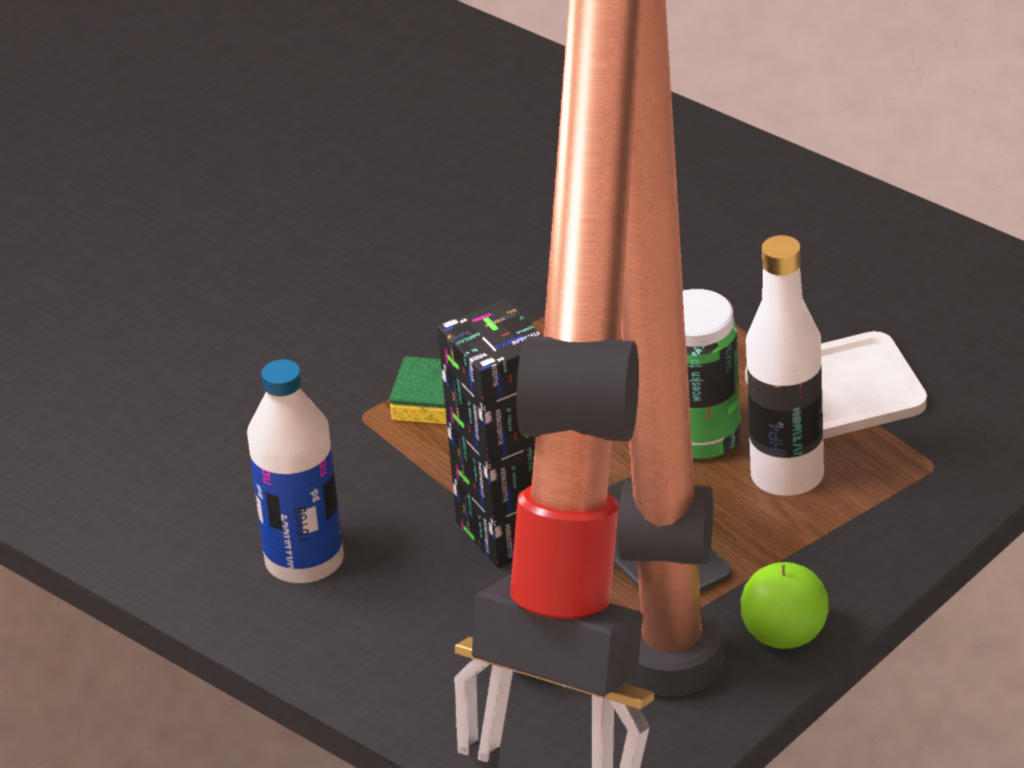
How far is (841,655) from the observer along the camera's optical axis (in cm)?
315.9

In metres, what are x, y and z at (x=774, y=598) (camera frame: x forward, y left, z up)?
(3.130, -0.202, -0.165)

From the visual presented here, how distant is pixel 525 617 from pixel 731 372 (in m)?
0.875

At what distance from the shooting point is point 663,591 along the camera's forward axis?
3083mm

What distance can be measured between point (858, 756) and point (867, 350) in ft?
2.542

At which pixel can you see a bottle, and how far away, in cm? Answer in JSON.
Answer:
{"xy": [784, 379], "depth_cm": 323.6}

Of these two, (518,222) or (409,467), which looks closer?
(409,467)

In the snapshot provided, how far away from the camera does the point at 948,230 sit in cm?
357.9

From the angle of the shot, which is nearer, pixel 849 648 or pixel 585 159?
pixel 585 159

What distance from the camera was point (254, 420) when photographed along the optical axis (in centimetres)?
319.8

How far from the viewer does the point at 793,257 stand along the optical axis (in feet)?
10.444

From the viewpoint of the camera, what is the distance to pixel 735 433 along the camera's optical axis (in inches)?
131.90

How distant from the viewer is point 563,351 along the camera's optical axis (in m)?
2.407

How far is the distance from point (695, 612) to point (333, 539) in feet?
1.062

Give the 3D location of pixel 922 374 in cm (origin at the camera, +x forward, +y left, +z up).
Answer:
(342.4, -34.6, 0.8)

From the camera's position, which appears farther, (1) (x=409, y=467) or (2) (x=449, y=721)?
(1) (x=409, y=467)

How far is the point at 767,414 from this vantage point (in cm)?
326.4

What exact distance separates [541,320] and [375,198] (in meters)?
0.244
